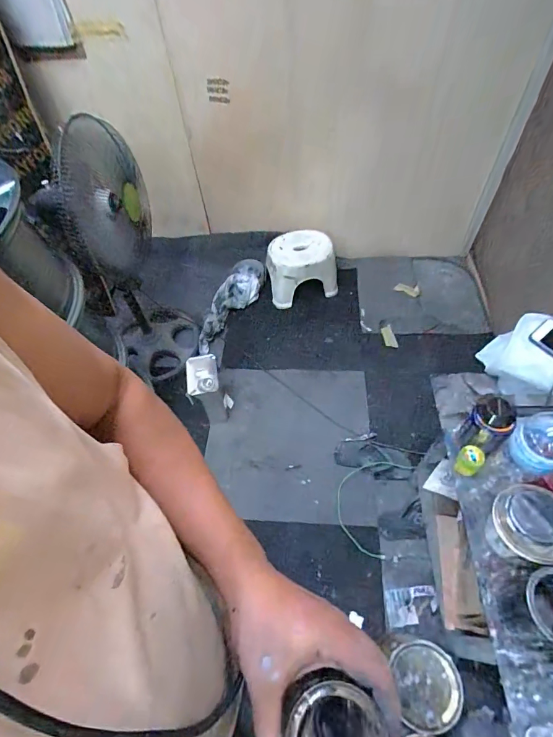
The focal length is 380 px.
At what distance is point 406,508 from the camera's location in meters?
1.247

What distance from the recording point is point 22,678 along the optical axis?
0.556 ft

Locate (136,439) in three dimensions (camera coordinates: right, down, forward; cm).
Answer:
(-12.8, 6.5, 35.1)

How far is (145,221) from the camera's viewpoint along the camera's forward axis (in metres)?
1.128

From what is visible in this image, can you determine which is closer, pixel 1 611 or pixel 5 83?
pixel 1 611

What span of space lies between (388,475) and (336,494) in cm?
19.0

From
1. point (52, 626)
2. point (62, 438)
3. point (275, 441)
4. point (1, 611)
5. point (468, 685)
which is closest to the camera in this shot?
point (1, 611)

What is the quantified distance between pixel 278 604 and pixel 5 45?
1478mm

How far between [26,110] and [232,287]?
878 millimetres

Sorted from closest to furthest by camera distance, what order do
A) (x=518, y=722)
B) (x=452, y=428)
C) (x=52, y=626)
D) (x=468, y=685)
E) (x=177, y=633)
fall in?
(x=52, y=626) < (x=177, y=633) < (x=518, y=722) < (x=452, y=428) < (x=468, y=685)

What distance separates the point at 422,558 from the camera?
113.0 cm

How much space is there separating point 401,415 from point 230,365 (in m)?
0.691

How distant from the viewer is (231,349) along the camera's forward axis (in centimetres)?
157.4

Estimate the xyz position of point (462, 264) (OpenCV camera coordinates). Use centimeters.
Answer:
(85.8, -47.7, 177.0)

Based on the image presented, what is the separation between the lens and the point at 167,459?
0.369 meters

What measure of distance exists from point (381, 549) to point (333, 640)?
98.0 centimetres

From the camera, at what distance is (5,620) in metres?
0.165

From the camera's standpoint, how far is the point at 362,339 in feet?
5.501

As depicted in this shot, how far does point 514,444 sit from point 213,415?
3.308 feet

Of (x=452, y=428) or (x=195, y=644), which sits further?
(x=452, y=428)

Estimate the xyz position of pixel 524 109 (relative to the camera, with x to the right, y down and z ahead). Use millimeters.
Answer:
(908, -947, 1407)

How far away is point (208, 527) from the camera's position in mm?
354

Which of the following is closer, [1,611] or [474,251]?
[1,611]
